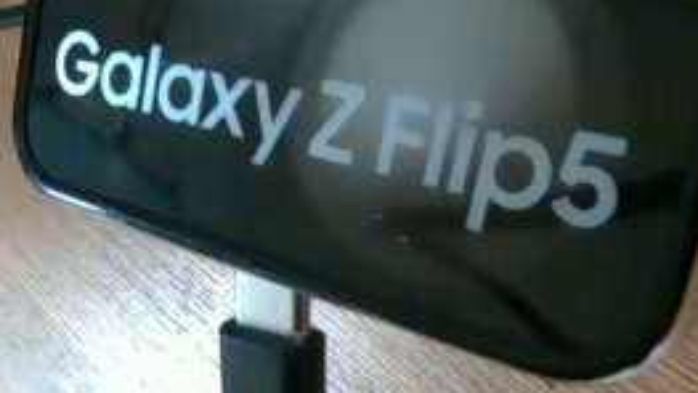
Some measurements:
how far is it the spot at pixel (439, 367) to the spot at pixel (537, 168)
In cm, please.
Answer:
15.8 cm
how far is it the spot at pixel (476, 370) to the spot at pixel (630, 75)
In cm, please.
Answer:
15.7 cm
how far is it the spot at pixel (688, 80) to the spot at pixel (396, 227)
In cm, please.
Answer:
2.5 cm
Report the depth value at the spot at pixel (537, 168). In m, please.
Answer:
0.067 m
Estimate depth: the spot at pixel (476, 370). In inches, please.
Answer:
8.3 in
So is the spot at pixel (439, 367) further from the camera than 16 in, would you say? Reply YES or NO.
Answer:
NO
